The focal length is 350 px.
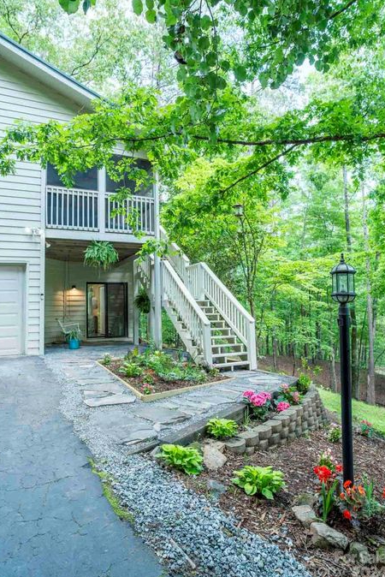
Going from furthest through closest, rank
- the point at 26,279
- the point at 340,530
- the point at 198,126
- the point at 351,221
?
the point at 351,221, the point at 26,279, the point at 198,126, the point at 340,530

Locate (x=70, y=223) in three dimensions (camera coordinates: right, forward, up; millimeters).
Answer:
(-2821, 8066, 1520)

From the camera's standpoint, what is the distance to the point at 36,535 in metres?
2.04

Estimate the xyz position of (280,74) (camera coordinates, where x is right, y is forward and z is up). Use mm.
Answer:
(604, 2362, 1477)

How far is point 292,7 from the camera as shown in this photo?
201 cm

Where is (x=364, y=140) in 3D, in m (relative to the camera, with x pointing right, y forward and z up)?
(1.79, 3.58, 1.54)

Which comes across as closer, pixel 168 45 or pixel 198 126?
pixel 168 45

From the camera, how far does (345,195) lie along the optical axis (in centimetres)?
1273

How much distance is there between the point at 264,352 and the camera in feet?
63.8

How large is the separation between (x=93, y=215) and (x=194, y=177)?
2588mm

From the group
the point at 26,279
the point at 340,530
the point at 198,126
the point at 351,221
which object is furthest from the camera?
the point at 351,221

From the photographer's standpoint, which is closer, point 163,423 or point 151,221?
point 163,423

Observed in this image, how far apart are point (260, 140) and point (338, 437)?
13.6 feet

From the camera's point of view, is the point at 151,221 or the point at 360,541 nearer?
the point at 360,541

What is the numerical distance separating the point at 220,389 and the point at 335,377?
46.5ft

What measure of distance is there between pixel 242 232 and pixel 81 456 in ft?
23.2

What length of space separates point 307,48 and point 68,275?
31.7 ft

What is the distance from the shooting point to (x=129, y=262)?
1093 cm

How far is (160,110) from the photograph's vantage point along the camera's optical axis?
393cm

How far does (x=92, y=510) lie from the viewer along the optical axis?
2.27 m

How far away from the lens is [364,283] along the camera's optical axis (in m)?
13.8

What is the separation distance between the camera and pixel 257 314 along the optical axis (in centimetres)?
1323

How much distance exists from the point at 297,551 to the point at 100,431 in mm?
2118
